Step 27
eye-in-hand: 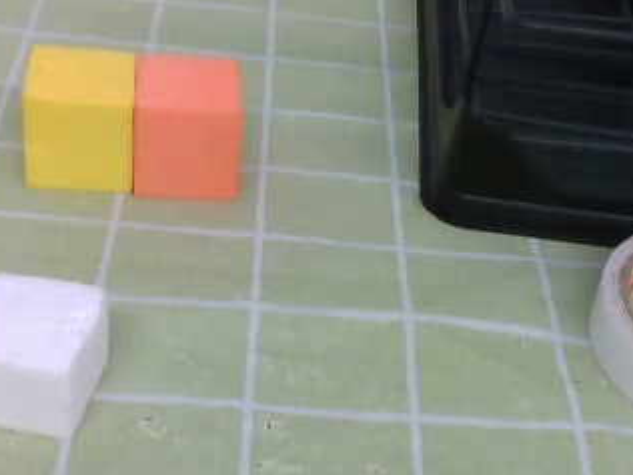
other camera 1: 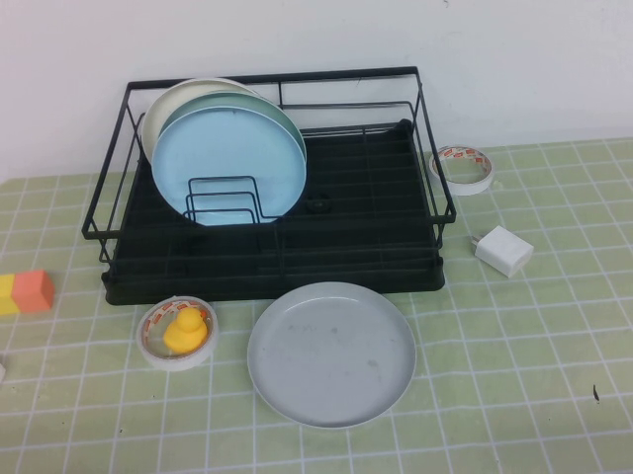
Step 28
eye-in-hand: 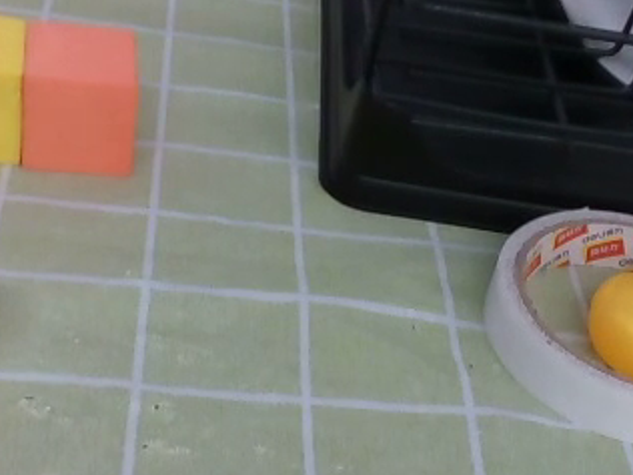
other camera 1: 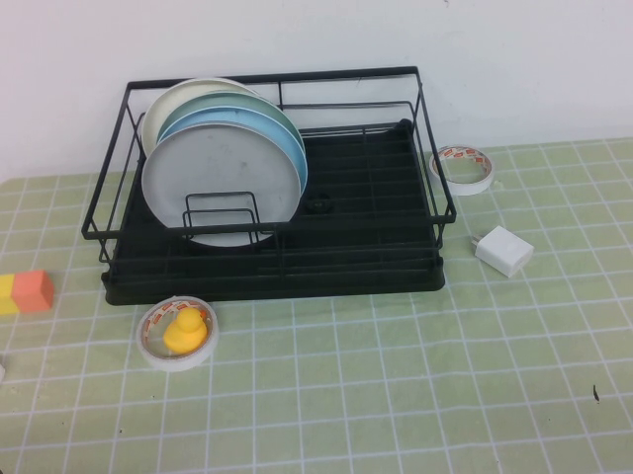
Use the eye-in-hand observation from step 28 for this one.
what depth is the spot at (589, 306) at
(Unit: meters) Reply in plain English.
It's 0.428m away.
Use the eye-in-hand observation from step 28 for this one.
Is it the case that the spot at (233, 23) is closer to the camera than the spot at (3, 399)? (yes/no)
No
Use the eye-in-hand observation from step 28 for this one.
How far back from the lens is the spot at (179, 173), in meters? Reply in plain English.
It's 0.451m away.
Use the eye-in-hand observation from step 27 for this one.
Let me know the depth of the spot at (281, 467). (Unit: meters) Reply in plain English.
Close to 0.347m.
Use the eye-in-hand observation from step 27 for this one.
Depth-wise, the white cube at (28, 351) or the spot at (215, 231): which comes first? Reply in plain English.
Going with the white cube at (28, 351).
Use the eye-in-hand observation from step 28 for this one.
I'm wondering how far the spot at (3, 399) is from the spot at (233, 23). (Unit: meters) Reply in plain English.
roughly 0.256m
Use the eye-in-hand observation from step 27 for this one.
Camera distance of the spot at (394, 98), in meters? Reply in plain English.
Somewhere near 0.528m.
